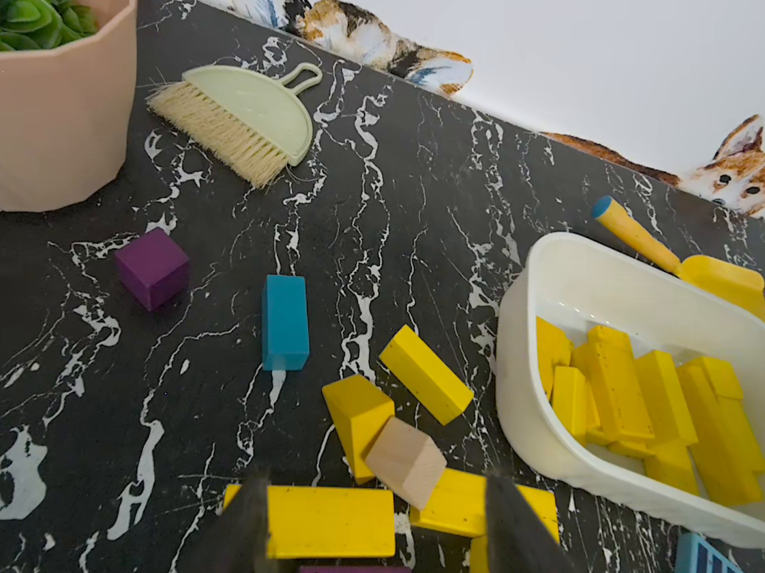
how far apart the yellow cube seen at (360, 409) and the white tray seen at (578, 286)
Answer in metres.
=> 0.211 m
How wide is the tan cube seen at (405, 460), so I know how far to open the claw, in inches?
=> 1.6 in
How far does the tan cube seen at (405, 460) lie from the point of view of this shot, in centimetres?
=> 24.5 cm
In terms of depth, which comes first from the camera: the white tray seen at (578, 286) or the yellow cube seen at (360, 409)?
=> The yellow cube
